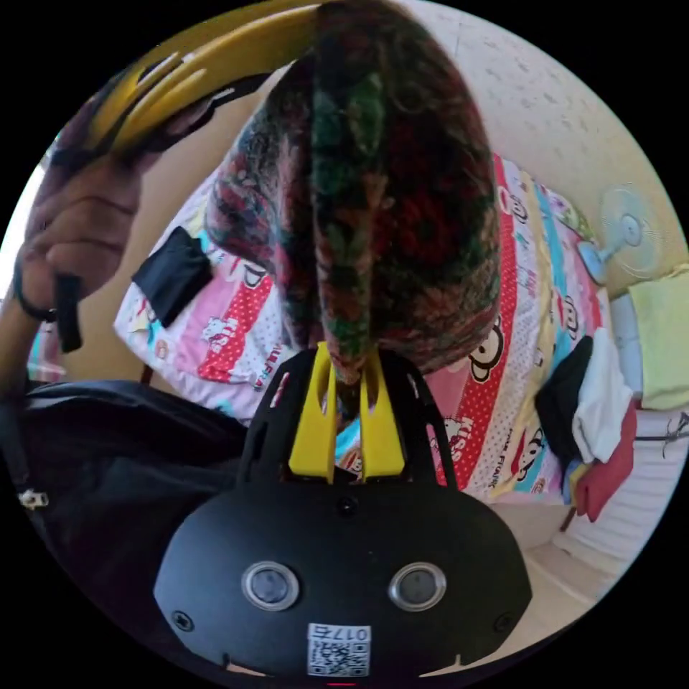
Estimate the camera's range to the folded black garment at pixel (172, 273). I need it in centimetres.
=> 45.2
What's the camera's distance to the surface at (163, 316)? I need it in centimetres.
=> 44.5
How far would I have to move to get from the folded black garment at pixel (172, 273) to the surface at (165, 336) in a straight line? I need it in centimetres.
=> 19.4
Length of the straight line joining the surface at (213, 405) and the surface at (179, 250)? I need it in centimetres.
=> 49.2
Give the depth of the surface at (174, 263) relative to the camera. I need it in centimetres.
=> 45.8
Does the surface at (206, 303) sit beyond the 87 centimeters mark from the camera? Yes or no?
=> no
